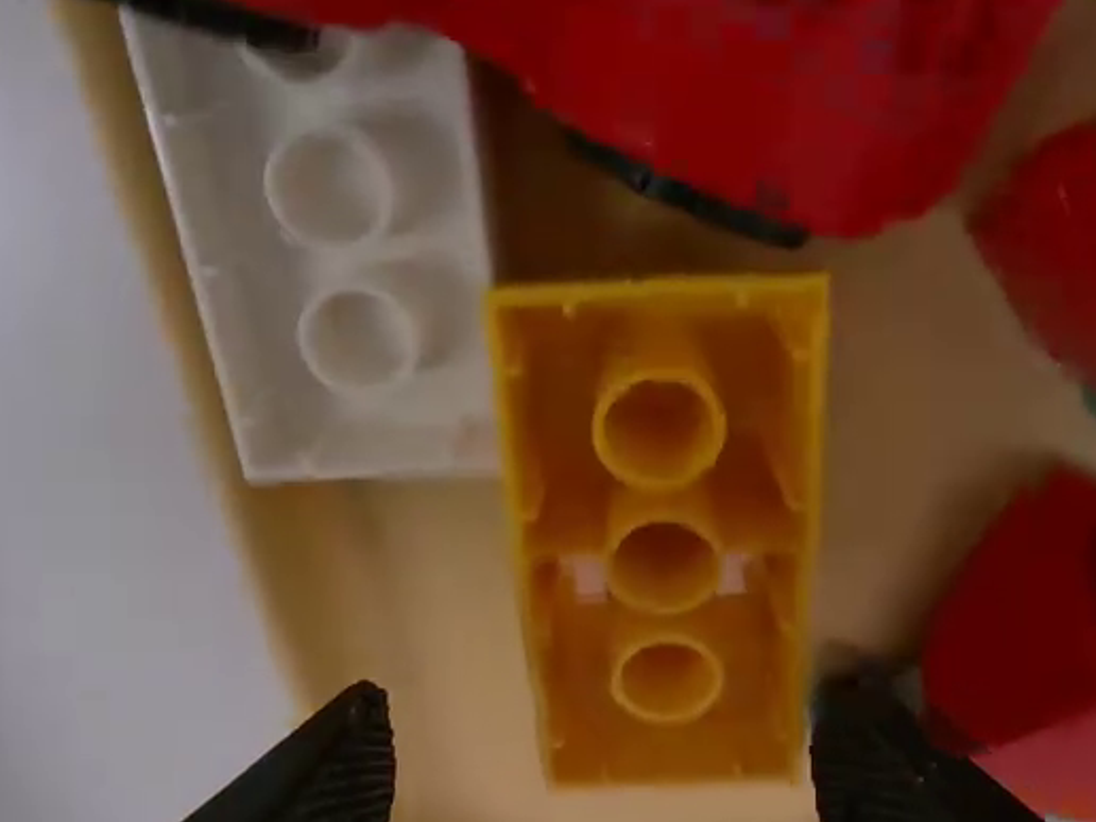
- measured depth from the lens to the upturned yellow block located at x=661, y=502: 8.9 centimetres.
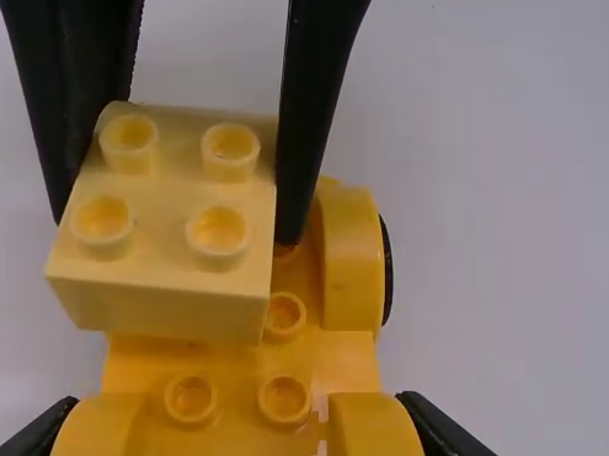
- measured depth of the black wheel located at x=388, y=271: 9.6 centimetres.
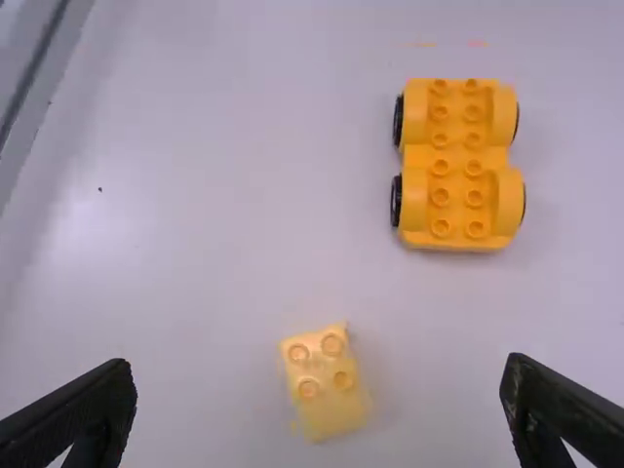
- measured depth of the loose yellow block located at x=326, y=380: 16.9 centimetres.
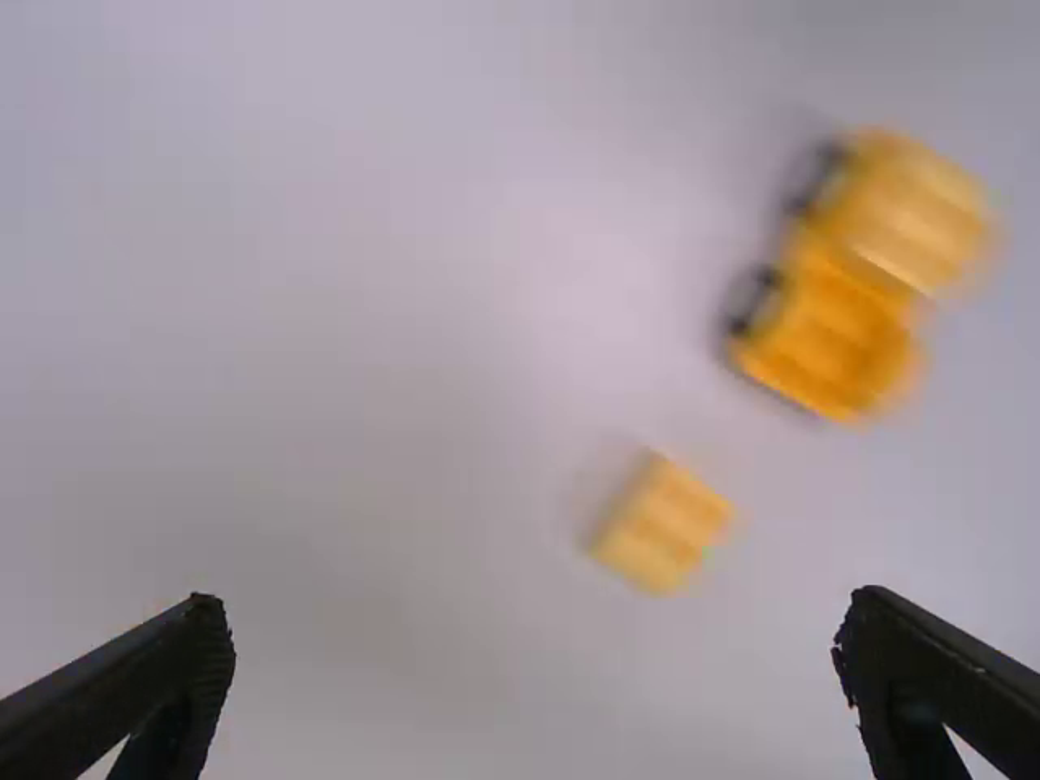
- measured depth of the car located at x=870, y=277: 21.6 centimetres.
